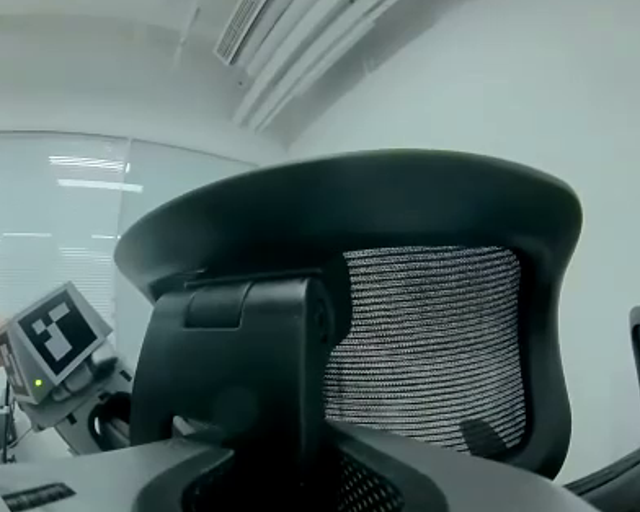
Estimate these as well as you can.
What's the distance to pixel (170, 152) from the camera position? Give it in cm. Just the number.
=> 168
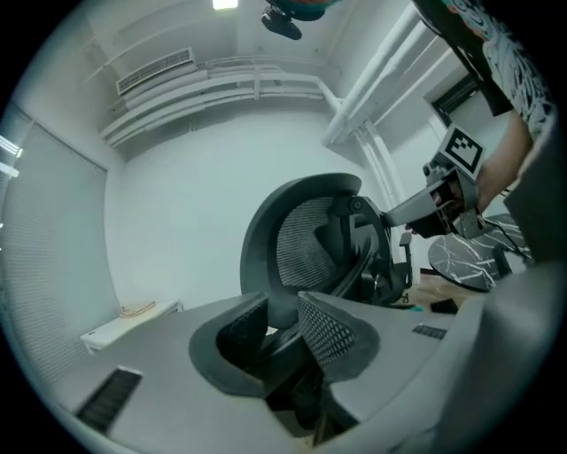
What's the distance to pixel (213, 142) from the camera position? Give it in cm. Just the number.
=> 132
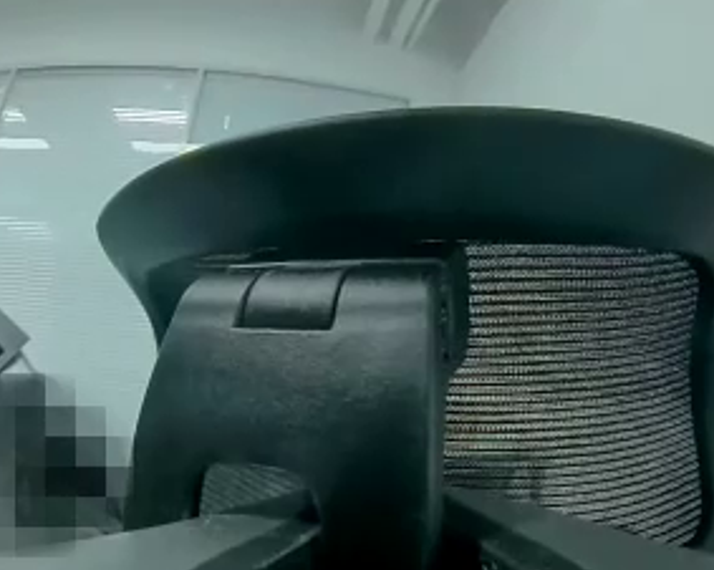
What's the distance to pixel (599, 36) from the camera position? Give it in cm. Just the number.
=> 92
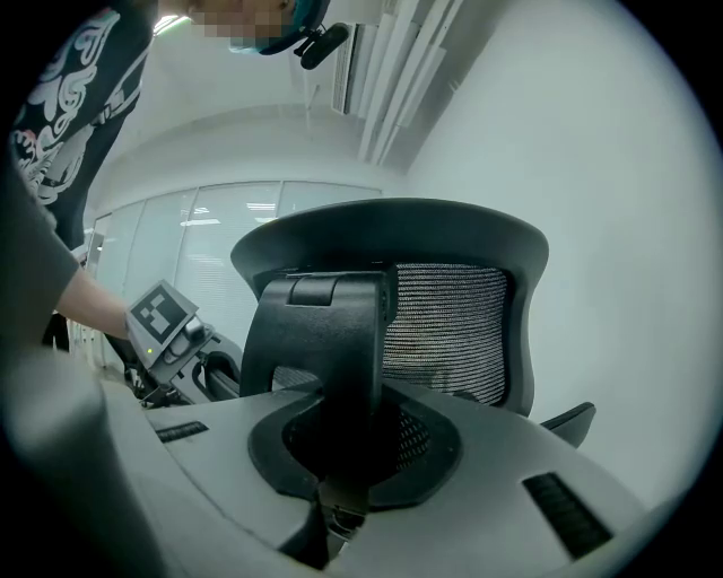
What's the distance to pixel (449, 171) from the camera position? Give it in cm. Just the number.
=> 103
